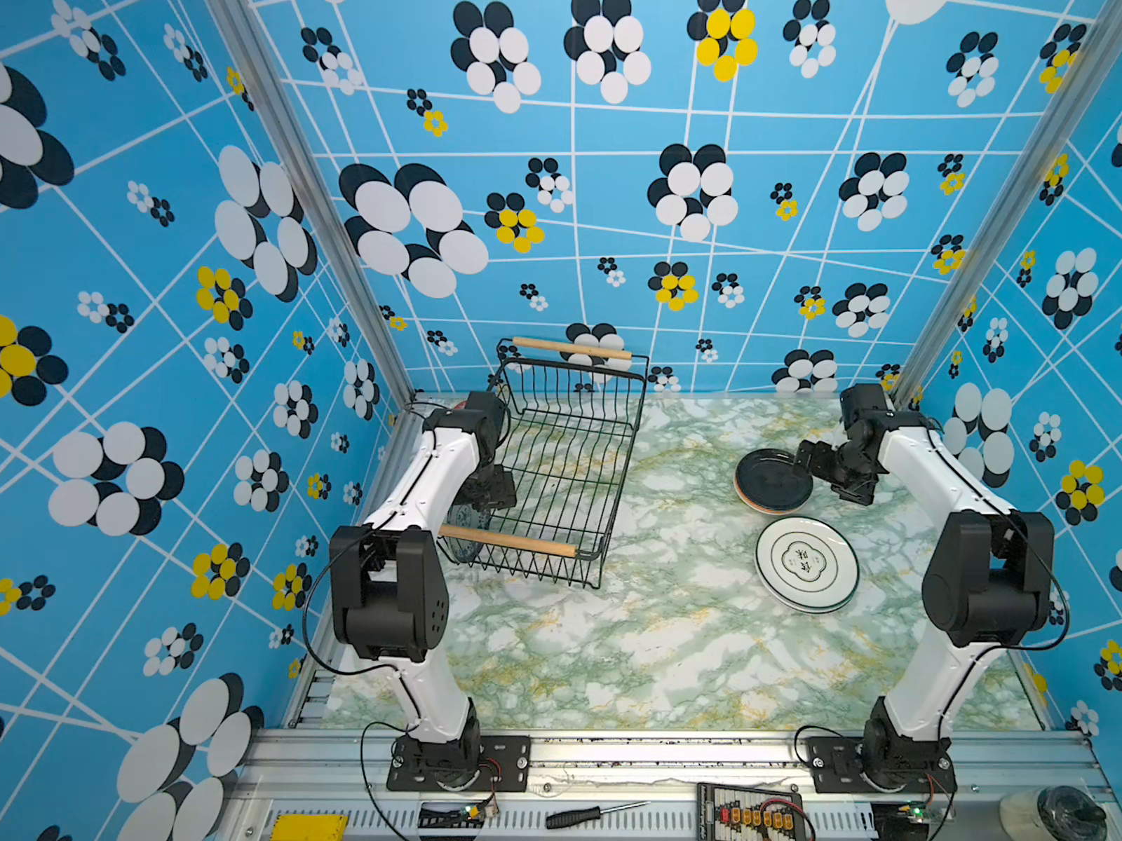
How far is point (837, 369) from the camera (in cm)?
121.0
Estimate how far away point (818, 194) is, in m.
0.907
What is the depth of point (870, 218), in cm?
93.8
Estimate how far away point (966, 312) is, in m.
1.036
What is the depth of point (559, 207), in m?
0.923
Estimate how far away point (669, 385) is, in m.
1.252
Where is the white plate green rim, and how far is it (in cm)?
(805, 563), 92.3 cm
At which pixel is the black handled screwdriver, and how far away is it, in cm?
(593, 812), 71.2 cm
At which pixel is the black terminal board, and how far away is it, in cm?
(726, 811), 69.9 cm
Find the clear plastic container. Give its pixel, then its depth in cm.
(1048, 812), 62.7 cm
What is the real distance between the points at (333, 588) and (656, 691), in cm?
53.3
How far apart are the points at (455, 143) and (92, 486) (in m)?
0.680
